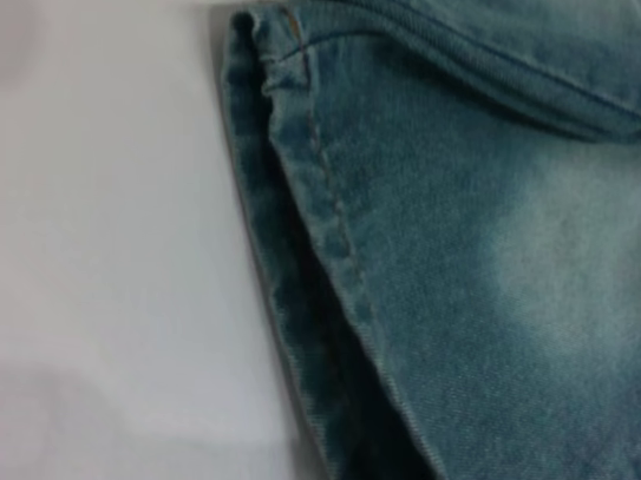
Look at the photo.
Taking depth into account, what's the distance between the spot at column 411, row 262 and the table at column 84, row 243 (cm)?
9.9
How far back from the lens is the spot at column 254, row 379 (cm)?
17.4
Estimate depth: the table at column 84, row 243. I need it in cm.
15.1
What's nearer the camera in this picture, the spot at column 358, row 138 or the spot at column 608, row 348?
spot at column 358, row 138
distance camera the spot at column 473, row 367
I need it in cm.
22.6
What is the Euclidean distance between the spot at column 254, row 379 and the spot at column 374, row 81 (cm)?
9.5
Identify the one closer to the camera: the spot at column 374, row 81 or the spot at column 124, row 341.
spot at column 124, row 341
